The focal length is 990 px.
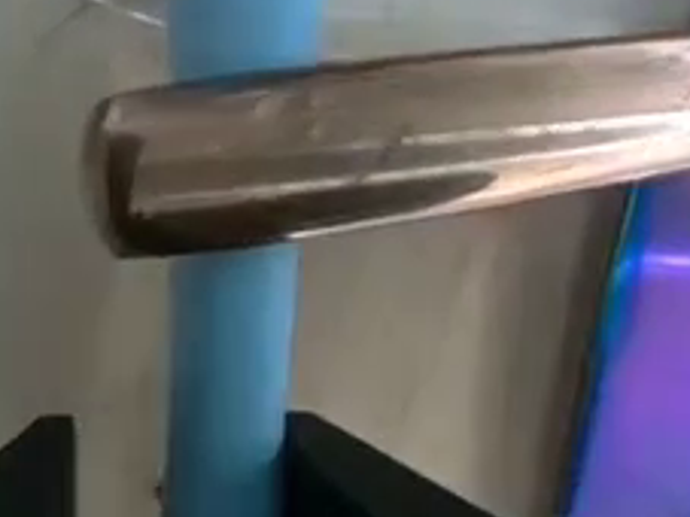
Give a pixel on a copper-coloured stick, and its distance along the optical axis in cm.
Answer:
(597,111), 9.9 cm

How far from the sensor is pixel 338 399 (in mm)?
121

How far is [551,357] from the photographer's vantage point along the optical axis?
0.423ft

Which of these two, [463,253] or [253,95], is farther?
[463,253]

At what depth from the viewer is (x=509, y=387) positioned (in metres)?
0.13

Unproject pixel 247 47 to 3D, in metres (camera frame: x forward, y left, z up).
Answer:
(0.094, 0.009, 0.020)

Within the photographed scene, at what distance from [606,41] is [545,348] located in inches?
1.61

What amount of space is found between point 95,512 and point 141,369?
0.02 m

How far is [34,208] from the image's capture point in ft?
0.35

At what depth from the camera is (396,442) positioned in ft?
0.41

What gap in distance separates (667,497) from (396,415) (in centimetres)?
3.4

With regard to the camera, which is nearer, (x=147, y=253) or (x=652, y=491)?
(x=147, y=253)

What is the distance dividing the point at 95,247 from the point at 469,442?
0.05m

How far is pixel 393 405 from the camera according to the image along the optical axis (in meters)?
0.12

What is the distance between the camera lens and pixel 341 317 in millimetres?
120

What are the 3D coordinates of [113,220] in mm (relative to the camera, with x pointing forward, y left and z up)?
(84, 20, 3)

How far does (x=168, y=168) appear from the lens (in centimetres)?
8.3

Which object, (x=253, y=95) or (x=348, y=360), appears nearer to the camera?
(x=253, y=95)
